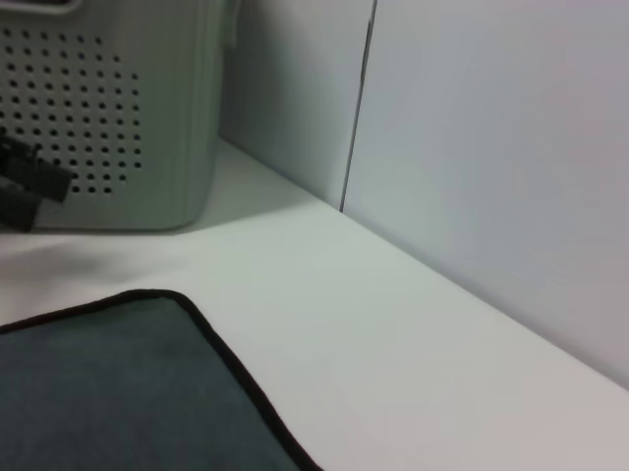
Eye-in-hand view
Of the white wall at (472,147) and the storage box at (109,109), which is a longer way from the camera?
the white wall
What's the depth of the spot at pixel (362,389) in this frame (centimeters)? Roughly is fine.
34 cm
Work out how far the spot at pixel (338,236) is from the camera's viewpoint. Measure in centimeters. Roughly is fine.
52 cm
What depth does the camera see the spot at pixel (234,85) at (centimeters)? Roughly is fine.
71 cm
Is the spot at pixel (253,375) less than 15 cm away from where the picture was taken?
no
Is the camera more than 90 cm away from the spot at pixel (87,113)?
no
